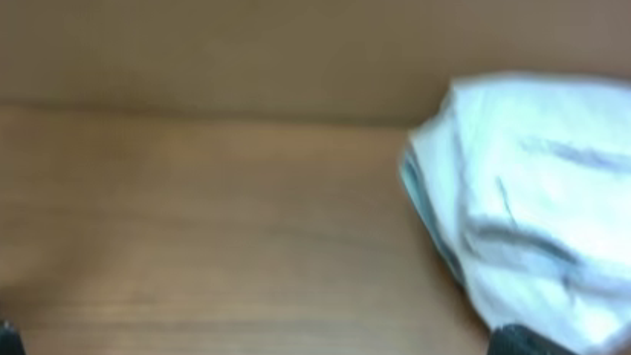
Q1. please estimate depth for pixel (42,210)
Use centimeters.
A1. 53.3

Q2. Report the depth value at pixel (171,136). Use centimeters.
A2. 61.2

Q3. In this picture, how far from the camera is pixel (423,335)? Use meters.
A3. 0.448

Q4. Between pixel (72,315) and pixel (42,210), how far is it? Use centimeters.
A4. 14.9

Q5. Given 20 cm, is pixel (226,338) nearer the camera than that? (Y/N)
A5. N

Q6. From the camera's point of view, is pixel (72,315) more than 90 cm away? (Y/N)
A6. N

